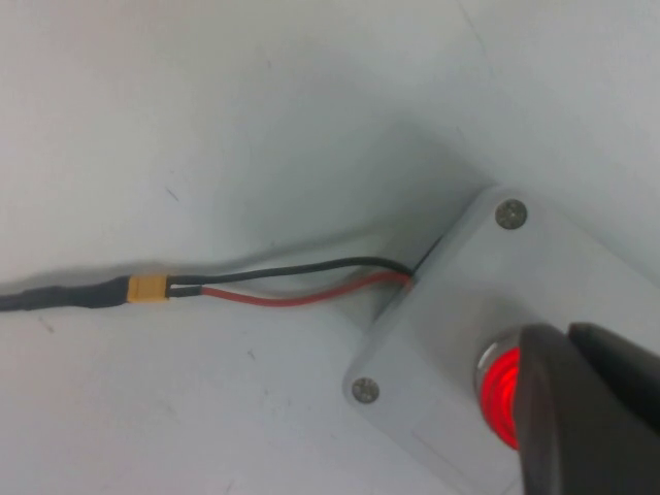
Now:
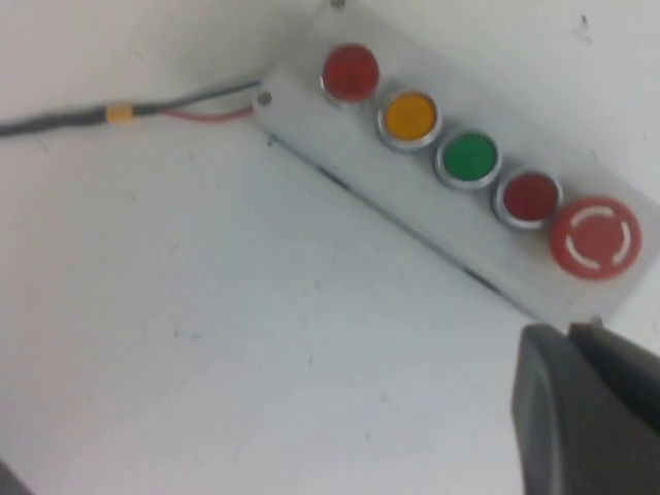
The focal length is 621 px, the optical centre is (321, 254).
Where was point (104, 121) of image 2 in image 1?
[125, 301]
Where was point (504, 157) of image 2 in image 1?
out of view
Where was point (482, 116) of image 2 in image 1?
out of view
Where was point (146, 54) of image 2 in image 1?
[186, 194]
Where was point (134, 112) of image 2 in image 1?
[168, 289]
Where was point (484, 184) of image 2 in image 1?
out of view
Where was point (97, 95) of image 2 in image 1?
[116, 255]
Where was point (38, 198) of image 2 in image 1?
[44, 398]
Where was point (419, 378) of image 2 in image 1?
out of view
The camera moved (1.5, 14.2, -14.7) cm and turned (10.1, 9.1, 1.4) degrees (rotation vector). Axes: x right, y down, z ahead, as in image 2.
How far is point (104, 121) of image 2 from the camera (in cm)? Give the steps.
Same point in image 1: (125, 301)
Lens distortion: small
With the camera's turn undone = (125, 301) rotated by (-10.1, -9.1, -1.4) degrees = (4, 428)
Disparity in y = 428 - 121 = 307 px
Pixels from centre = 428 - 254 = 174 px
Depth = (focal length * move down - pixels from centre * move ahead) / disparity = (621 * 14.2 - 174 * (-14.7)) / 307 = (8818.2 - (-2557.8)) / 307 = 11376 / 307 = 37.1 cm
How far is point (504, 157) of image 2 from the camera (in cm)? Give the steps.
Same point in image 1: out of view, so can't triangulate
Estimated depth ≈ 29.5 cm
